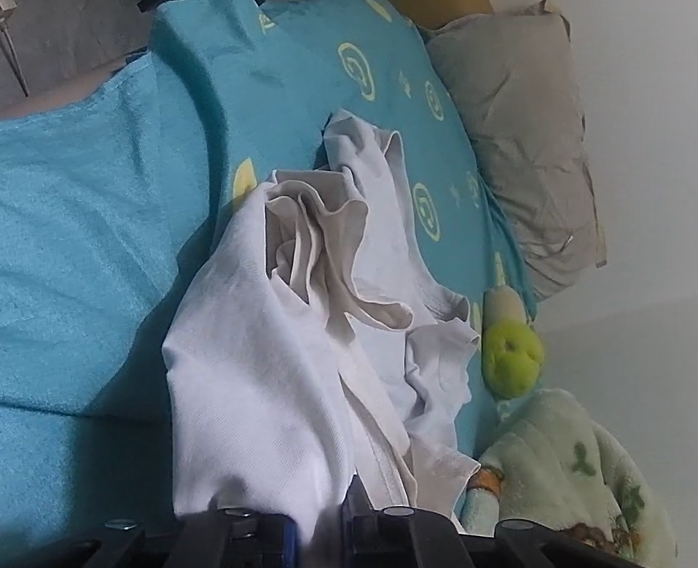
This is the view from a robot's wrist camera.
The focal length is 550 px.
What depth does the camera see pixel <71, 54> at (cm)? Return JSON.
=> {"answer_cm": 71.7}
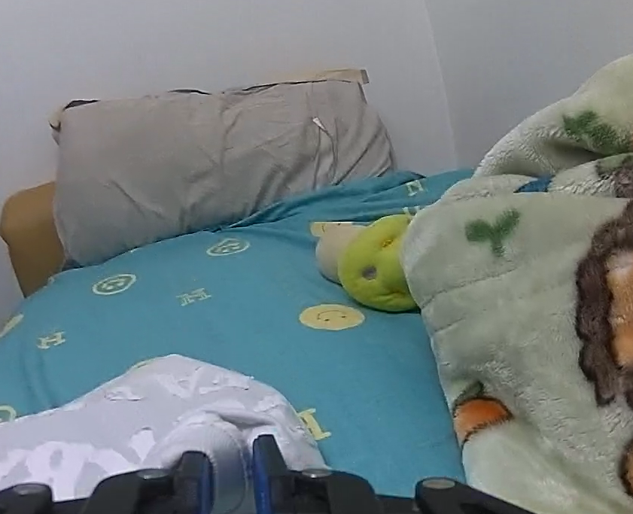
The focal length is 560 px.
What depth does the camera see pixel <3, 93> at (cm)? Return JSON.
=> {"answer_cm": 108.0}
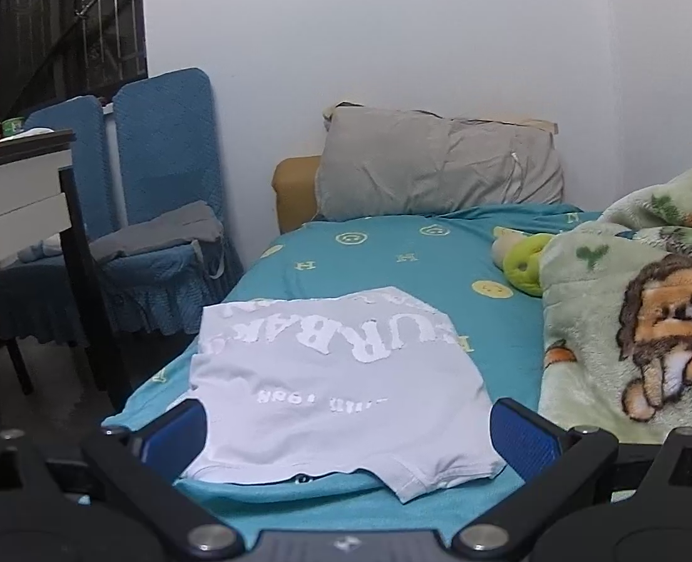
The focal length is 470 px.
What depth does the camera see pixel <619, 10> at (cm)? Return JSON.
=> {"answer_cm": 107.4}
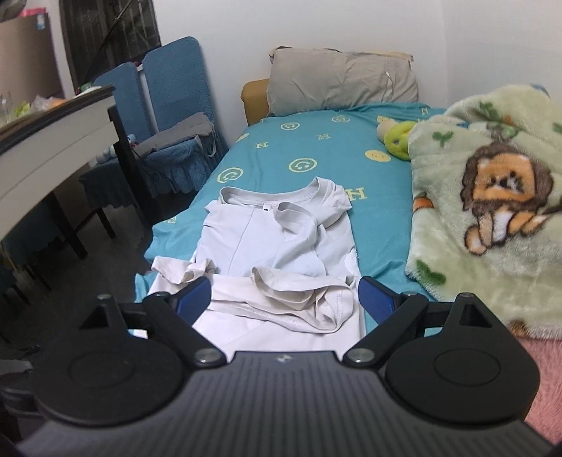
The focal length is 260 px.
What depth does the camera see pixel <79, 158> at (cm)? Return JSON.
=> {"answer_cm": 56.0}
